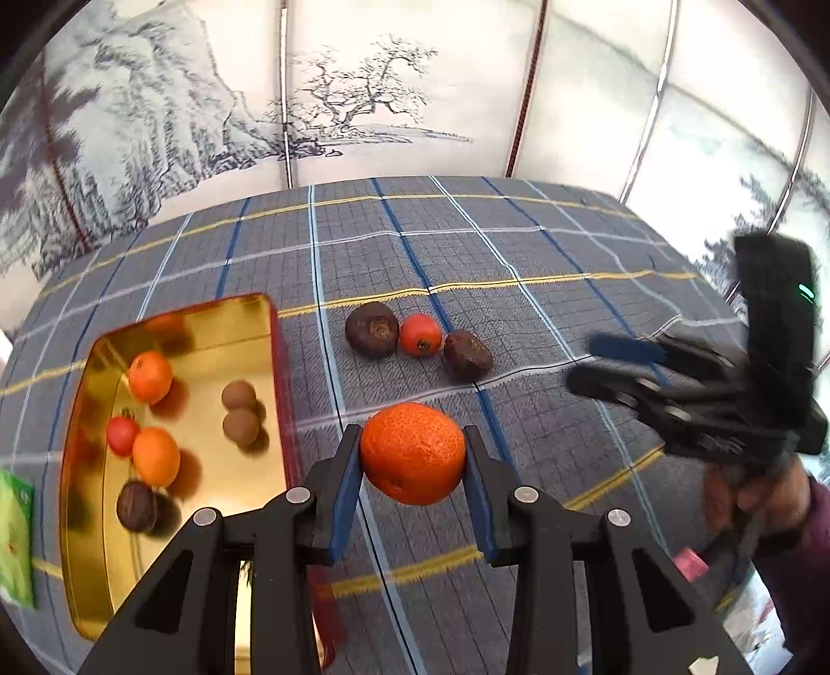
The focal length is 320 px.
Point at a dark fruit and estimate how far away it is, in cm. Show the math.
Location: (373, 331)
Opposite edges: (372, 301), (372, 358)
Apparent size = 358 - 301 = 57 px
Real size ≈ 4.2 cm
Distance from the camera = focal length × real size / apparent size = 320 × 4.2 / 57 = 23.6 cm
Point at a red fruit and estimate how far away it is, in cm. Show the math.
Location: (422, 334)
Opposite edges: (399, 335), (442, 335)
Apparent size = 442 - 399 = 43 px
Real size ≈ 3.1 cm
Distance from the camera = focal length × real size / apparent size = 320 × 3.1 / 43 = 23.1 cm
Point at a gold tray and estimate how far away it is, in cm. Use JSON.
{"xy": [217, 343], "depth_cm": 23.1}
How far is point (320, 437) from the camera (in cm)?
19.9
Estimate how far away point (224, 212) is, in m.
0.39
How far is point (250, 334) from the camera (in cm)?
23.7
